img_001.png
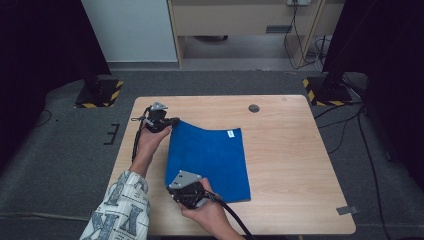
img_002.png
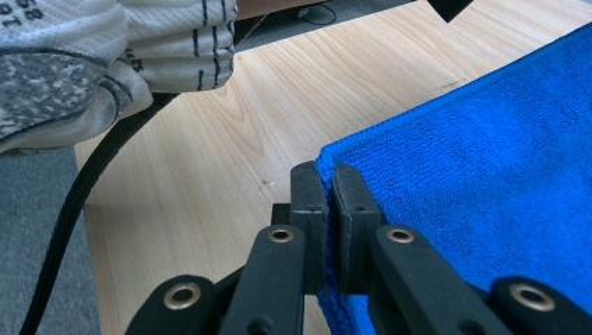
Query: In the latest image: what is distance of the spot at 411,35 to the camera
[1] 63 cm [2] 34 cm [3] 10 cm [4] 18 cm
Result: [2]
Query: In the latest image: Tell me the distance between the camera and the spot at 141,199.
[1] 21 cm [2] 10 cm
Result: [1]
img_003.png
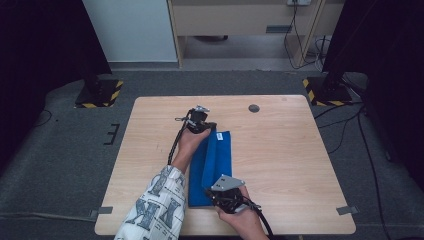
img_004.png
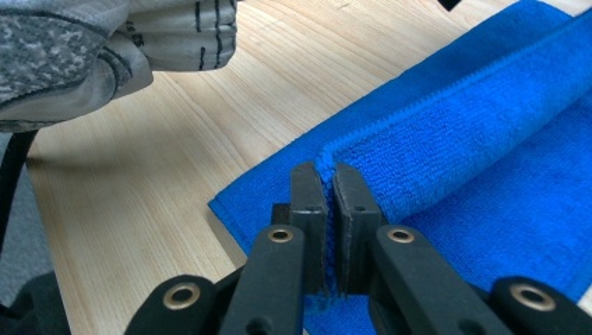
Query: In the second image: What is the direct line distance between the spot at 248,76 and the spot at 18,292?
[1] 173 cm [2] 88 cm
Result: [2]
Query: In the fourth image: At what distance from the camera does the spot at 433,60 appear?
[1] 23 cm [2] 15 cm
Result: [1]
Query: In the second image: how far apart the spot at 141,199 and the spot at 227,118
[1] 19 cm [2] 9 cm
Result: [2]
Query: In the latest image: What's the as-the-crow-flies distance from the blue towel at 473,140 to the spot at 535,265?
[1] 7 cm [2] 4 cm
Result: [1]
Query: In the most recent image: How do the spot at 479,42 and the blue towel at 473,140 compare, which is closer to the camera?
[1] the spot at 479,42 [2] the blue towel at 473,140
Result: [2]
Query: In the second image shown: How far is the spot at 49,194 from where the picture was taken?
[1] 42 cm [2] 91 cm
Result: [2]
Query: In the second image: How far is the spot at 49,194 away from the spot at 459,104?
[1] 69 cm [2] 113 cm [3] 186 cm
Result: [2]
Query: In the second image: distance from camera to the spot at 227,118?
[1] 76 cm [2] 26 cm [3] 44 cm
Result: [2]
